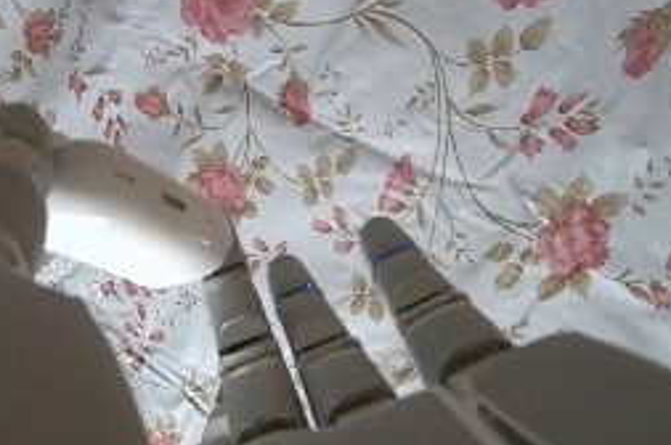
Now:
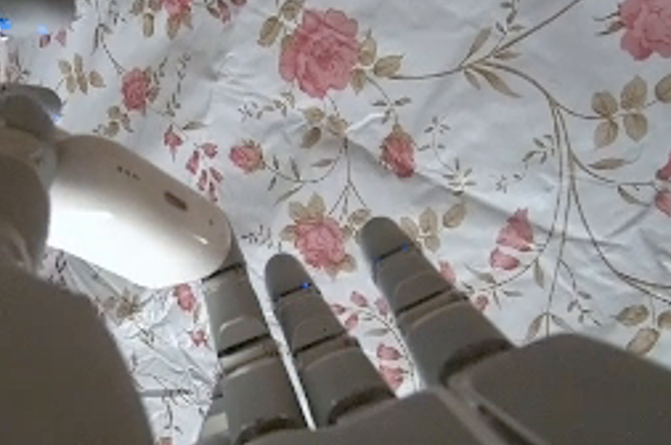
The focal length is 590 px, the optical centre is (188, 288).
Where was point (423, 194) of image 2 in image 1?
[318, 141]
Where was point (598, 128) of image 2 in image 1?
[471, 75]
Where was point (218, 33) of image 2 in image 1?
out of view
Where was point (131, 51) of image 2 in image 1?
out of view
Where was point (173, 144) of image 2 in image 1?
[78, 90]
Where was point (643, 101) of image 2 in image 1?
[510, 50]
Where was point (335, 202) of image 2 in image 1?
[237, 149]
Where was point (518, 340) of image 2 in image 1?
hidden
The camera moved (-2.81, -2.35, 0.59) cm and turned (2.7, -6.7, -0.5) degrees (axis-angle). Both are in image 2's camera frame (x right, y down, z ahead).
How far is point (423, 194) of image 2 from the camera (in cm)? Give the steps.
In image 1: (318, 141)
Lens distortion: small, but non-square pixels can throw off triangulation
Depth by eye: about 57.1 cm
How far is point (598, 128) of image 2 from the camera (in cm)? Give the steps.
In image 1: (471, 75)
Lens distortion: small, but non-square pixels can throw off triangulation
Depth by eye: about 47.7 cm
